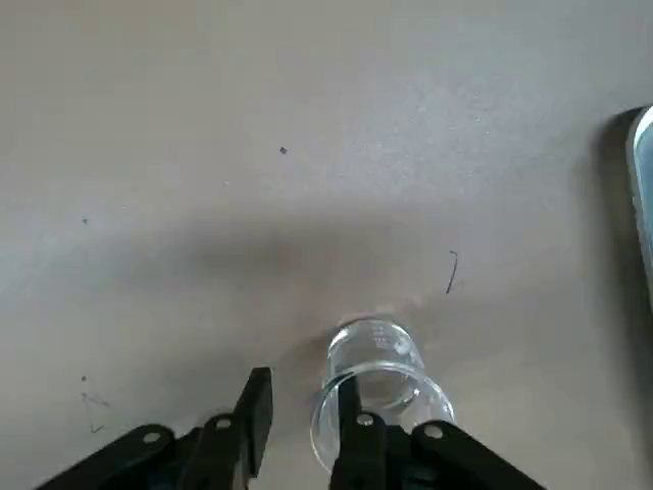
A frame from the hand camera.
**From this vantage point, how far off is the spot at (493, 77) in metres?**
Its depth is about 0.174 meters.

**Estimate the camera's range to the spot at (517, 278). In metres, please.**
Depth: 0.184 meters.

**depth from camera for the spot at (459, 67)
In metres, please.**
That's 0.174 meters.

